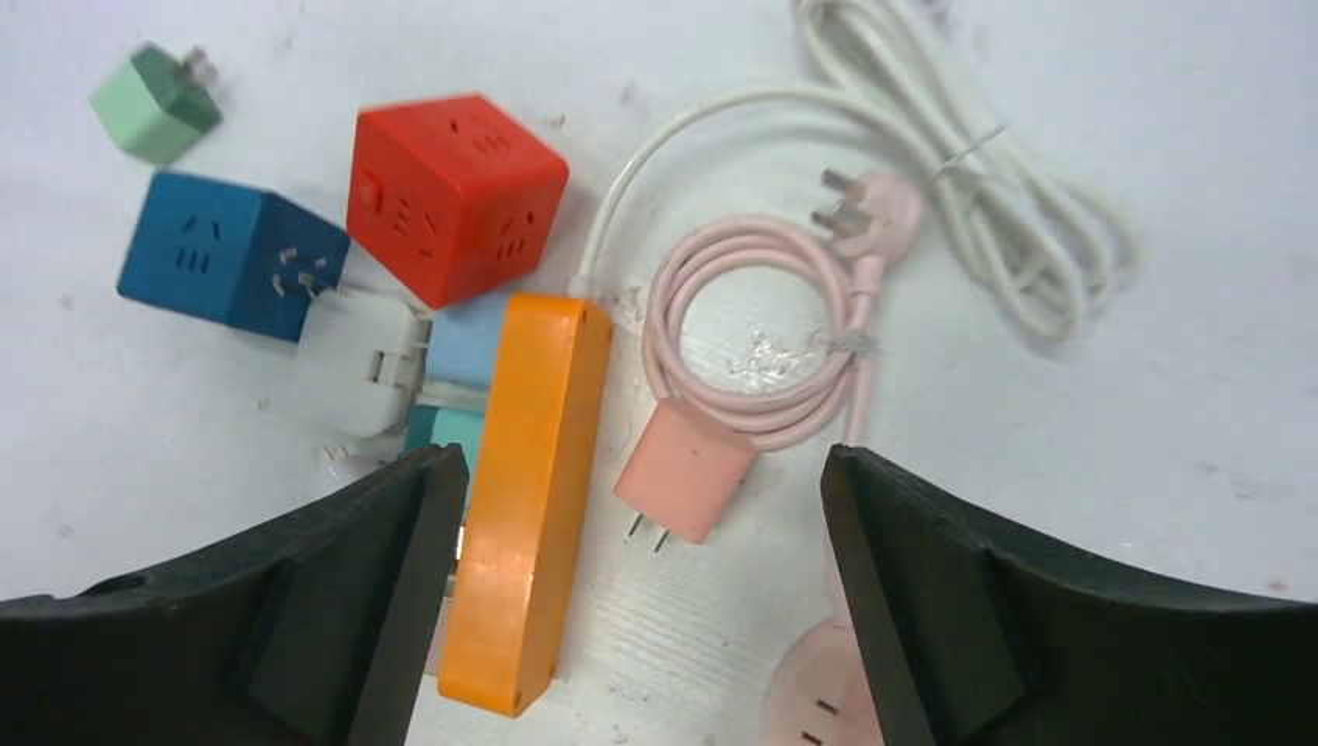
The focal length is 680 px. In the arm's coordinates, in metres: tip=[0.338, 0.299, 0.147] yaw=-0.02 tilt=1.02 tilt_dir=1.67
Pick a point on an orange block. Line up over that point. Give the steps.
Orange block: at (546, 387)
Going straight down, the gripper lands at: (697, 459)
Gap right in the image ≈ -0.055 m
Gap up in the image ≈ 0.026 m
Image right, in the arm's axes = (cos(yaw), sin(yaw)) = (cos(-0.02), sin(-0.02)) = (1.000, -0.020)
Image up, in the arm's axes = (-sin(yaw), cos(yaw)) = (0.020, 1.000)
Move = gap right × image right + gap up × image up = -0.055 × (1.000, -0.020) + 0.026 × (0.020, 1.000) = (-0.054, 0.027) m
Goal = tip + move = (0.338, 0.299) + (-0.054, 0.027) = (0.284, 0.326) m
Distance to move = √((-0.054)² + 0.027²) = 0.060 m
Lined up already (within 0.02 m)? 0.060 ≥ 0.02, so no
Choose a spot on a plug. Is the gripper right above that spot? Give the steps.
Plug: at (235, 255)
Going straight down, the gripper lands at: (697, 459)
Gap right in the image ≈ -0.187 m
Gap up in the image ≈ 0.081 m
Image right, in the arm's axes = (cos(yaw), sin(yaw)) = (cos(-0.02), sin(-0.02)) = (1.000, -0.020)
Image up, in the arm's axes = (-sin(yaw), cos(yaw)) = (0.020, 1.000)
Move = gap right × image right + gap up × image up = -0.187 × (1.000, -0.020) + 0.081 × (0.020, 1.000) = (-0.185, 0.085) m
Goal = tip + move = (0.338, 0.299) + (-0.185, 0.085) = (0.153, 0.384) m
Distance to move = √((-0.185)² + 0.085²) = 0.204 m
Lined up (within 0.02 m)? 0.204 ≥ 0.02, so no
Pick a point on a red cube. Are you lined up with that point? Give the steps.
Red cube: at (459, 179)
Going straight down, the gripper lands at: (697, 459)
Gap right in the image ≈ -0.079 m
Gap up in the image ≈ 0.097 m
Image right, in the arm's axes = (cos(yaw), sin(yaw)) = (cos(-0.02), sin(-0.02)) = (1.000, -0.020)
Image up, in the arm's axes = (-sin(yaw), cos(yaw)) = (0.020, 1.000)
Move = gap right × image right + gap up × image up = -0.079 × (1.000, -0.020) + 0.097 × (0.020, 1.000) = (-0.077, 0.099) m
Goal = tip + move = (0.338, 0.299) + (-0.077, 0.099) = (0.261, 0.398) m
Distance to move = √((-0.077)² + 0.099²) = 0.125 m
Lined up (within 0.02 m)? 0.125 ≥ 0.02, so no
